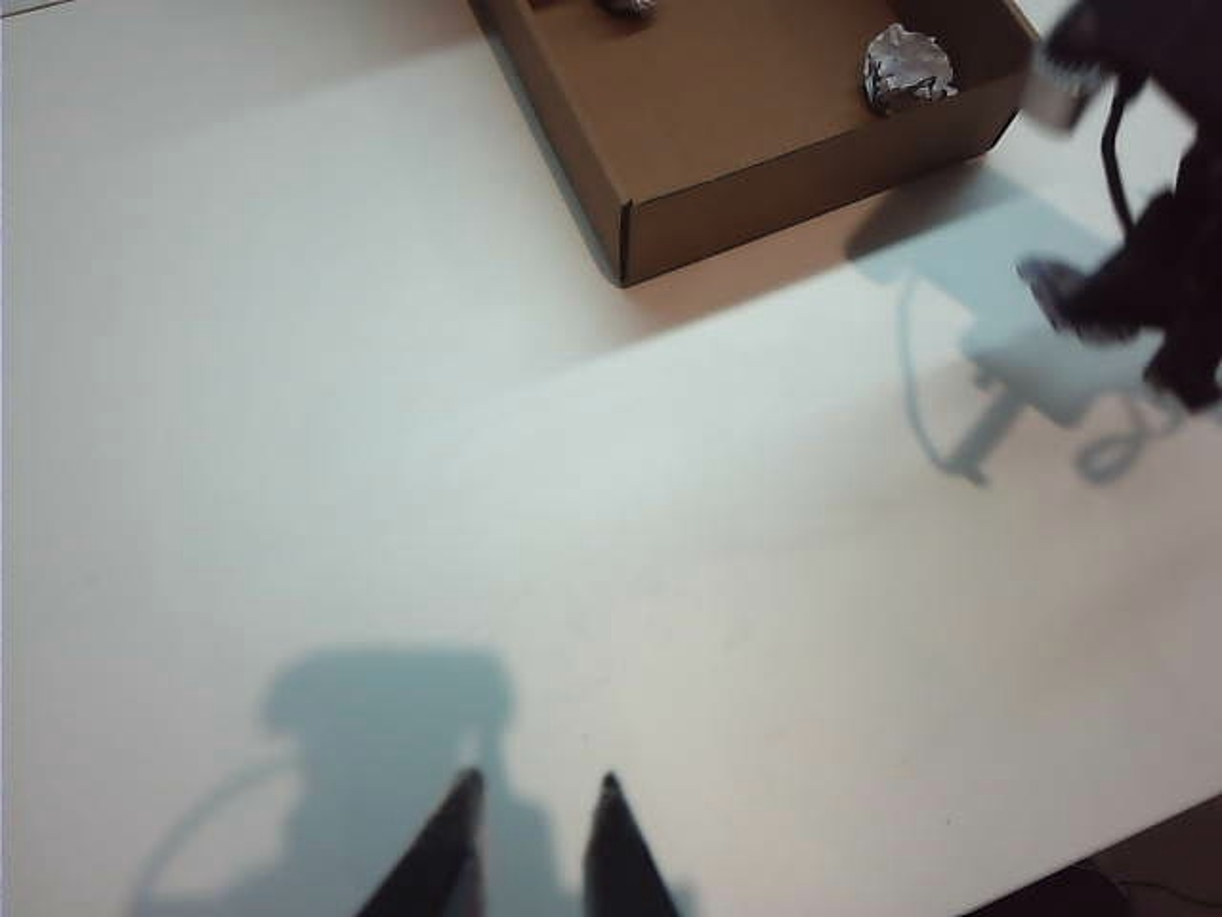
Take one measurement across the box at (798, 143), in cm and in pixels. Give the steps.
True size ~ 22.4 cm
Edges: (541, 143), (995, 143)
Size in the image = 995 - 541 = 454 px
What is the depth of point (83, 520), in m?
0.365
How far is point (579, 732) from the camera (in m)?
0.341
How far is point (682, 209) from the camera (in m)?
0.368
